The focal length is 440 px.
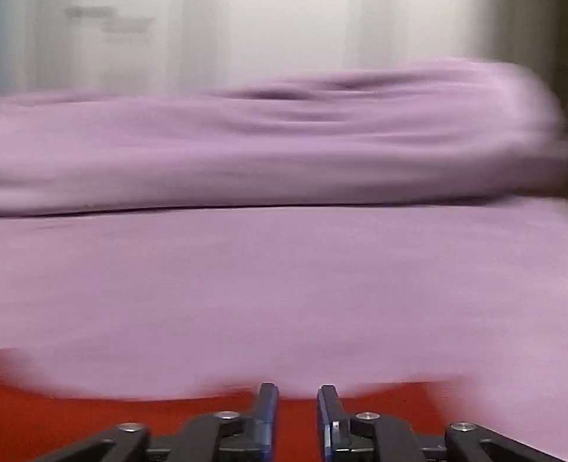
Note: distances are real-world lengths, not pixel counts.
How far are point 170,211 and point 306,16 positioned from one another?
1.580 metres

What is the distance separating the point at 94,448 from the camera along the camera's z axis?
74 millimetres

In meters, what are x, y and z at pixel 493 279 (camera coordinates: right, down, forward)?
(0.199, 0.042, 0.383)

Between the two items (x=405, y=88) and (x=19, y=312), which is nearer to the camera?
(x=19, y=312)

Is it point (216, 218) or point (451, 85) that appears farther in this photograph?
point (451, 85)

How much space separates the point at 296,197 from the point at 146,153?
225 millimetres

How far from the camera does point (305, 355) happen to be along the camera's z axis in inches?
11.21

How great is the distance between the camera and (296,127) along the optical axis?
688 millimetres

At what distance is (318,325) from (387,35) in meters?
1.808

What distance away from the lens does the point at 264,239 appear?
0.476m

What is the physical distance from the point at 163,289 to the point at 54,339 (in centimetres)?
10.8

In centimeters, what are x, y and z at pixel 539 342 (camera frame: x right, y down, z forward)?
(19.4, 7.9, 28.3)

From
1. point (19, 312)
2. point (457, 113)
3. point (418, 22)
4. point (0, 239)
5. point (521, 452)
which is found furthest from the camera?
point (418, 22)

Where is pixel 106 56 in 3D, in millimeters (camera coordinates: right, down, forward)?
(-876, -895, 1950)

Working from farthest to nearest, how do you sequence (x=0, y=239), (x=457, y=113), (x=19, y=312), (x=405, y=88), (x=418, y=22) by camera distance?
(x=418, y=22) → (x=405, y=88) → (x=457, y=113) → (x=0, y=239) → (x=19, y=312)

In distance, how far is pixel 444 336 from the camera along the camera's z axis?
29.9 cm

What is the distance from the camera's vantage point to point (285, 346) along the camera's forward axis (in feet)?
0.968

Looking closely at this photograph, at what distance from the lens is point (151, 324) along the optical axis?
12.75 inches

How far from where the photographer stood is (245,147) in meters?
0.612

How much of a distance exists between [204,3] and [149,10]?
271 millimetres

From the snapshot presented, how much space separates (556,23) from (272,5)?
7.310ft

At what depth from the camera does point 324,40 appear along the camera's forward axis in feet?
6.043

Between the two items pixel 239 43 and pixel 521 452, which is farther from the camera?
pixel 239 43
